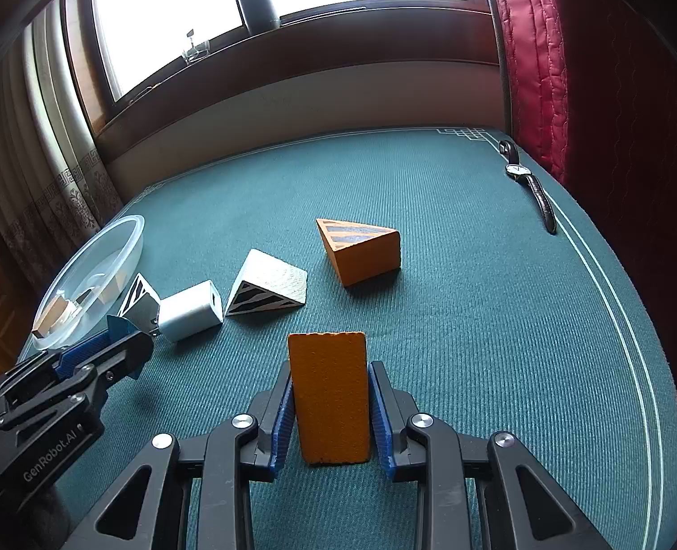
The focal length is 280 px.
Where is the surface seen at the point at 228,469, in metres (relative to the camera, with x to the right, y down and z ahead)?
(-0.027, 0.047, 0.051)

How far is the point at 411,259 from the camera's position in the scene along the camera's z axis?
0.18m

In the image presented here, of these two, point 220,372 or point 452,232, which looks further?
point 452,232

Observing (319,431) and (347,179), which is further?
(347,179)

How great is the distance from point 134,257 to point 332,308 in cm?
23.7

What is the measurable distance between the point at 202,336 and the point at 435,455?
15.9 cm

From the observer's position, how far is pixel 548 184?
0.22 meters

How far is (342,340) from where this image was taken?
9.8 centimetres

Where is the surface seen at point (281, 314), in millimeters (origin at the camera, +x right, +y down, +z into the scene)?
(-35, 24, 165)

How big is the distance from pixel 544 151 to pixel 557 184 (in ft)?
0.22

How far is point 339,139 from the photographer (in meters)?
0.40

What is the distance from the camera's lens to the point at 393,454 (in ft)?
0.21

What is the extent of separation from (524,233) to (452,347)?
12.2 cm

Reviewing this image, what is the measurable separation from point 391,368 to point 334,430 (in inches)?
1.72

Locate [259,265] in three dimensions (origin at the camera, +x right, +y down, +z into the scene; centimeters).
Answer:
(-4.9, -0.6, 16.6)

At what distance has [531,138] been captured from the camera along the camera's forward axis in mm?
274

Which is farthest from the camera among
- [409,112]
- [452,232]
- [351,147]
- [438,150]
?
[409,112]

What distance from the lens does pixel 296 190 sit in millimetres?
286

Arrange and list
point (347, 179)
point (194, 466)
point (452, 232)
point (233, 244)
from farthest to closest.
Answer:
1. point (347, 179)
2. point (233, 244)
3. point (452, 232)
4. point (194, 466)

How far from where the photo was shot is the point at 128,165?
0.56 meters

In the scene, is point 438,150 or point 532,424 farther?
point 438,150

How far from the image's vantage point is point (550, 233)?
17.1 cm

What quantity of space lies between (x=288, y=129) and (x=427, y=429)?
0.54 metres
